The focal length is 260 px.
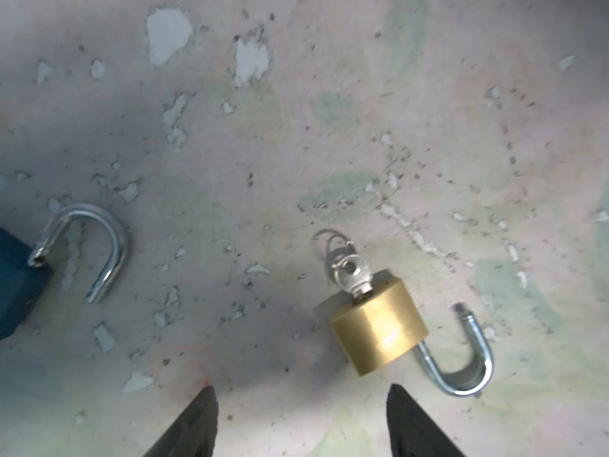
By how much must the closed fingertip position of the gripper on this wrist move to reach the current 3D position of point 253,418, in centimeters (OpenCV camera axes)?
(-2.2, 2.6, 2.6)

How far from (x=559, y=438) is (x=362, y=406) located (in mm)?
97

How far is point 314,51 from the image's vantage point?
111mm

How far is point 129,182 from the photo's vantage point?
112mm

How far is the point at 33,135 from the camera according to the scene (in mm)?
111

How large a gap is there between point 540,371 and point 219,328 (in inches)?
5.92

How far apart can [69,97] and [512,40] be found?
0.183 meters

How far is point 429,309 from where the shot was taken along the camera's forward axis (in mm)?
115

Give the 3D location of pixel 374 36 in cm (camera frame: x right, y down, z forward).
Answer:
(2.8, -7.2, 11.1)

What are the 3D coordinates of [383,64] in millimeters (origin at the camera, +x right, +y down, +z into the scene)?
(32, -62, 111)

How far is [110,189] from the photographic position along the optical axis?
11.2 cm

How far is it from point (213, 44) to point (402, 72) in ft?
0.257

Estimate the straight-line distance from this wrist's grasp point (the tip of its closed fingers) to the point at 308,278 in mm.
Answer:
44

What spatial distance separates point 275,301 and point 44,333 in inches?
4.30

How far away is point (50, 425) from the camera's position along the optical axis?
0.115m

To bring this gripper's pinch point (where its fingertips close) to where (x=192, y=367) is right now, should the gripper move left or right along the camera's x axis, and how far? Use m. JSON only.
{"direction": "left", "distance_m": 0.050}

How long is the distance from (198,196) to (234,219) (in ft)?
0.060

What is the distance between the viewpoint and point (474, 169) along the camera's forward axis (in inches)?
4.43

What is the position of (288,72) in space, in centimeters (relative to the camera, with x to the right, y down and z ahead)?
(-0.7, -6.0, 11.1)

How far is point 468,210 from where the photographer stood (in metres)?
0.113

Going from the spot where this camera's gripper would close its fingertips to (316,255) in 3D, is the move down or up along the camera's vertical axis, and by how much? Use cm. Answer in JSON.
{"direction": "up", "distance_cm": 4.7}

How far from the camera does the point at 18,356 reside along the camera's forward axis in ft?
0.373
